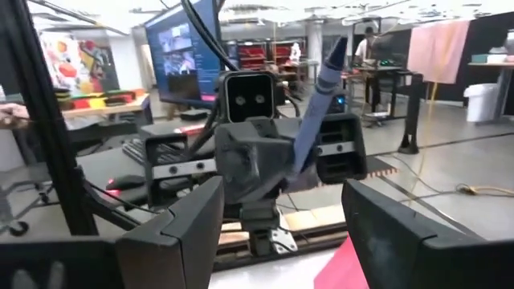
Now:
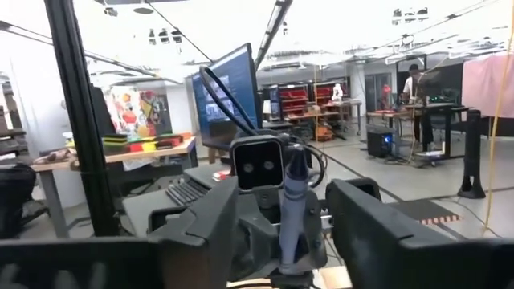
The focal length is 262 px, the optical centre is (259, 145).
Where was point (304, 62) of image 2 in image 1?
[263, 18]
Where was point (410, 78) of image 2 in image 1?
[365, 41]
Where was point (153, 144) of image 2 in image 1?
[102, 100]
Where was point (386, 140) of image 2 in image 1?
[340, 101]
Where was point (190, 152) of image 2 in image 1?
[145, 110]
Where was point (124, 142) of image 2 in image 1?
[65, 97]
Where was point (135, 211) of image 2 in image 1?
[92, 172]
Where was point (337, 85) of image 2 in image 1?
[296, 45]
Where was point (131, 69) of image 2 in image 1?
[63, 12]
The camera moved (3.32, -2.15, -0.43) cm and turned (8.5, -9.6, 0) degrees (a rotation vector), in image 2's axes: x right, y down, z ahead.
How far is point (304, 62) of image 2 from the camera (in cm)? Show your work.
Match in image 1: (263, 18)
Lens distortion: small
Corrected for the turn = (263, 18) rotated by (-8.5, 9.6, 0) degrees = (306, 62)
Shift in x = 306 − 304 = 2 px, too small to triangulate
Depth by eye ≈ 505.6 cm
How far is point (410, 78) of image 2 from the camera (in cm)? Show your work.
Match in image 1: (365, 41)
Lens distortion: small
Corrected for the turn = (365, 41) rotated by (-8.5, 9.6, 0) degrees = (414, 77)
Shift in x = 414 − 410 = 4 px, too small to triangulate
Depth by eye ≈ 470.0 cm
